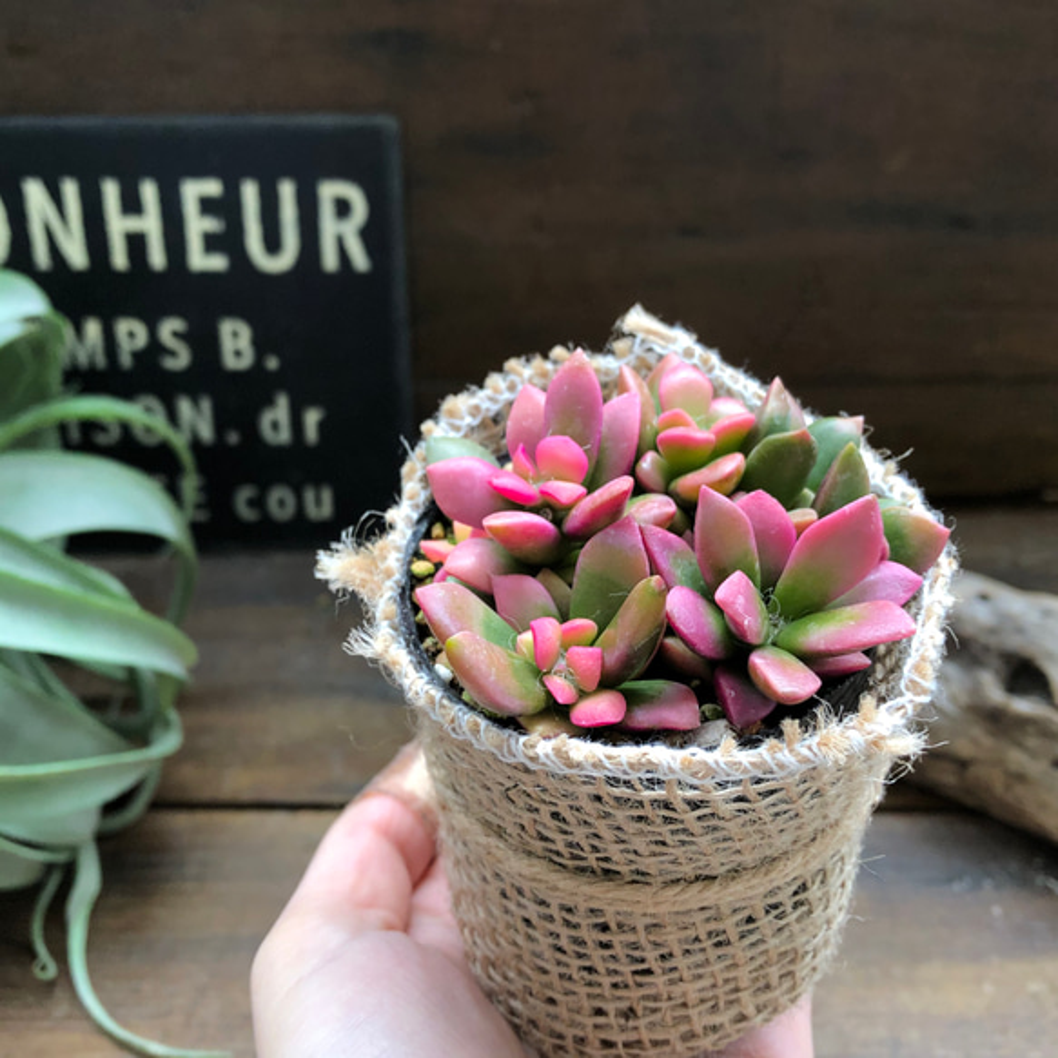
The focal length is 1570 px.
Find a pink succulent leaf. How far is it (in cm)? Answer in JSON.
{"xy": [846, 630], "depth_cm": 23.7}
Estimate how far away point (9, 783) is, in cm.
30.8
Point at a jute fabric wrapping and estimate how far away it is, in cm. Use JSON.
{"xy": [641, 824], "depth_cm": 24.6}
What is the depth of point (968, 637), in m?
0.376
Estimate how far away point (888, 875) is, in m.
0.370
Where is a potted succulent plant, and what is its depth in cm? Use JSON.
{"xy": [652, 679], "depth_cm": 25.2}
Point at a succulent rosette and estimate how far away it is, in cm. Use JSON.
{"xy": [781, 597], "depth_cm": 24.6}
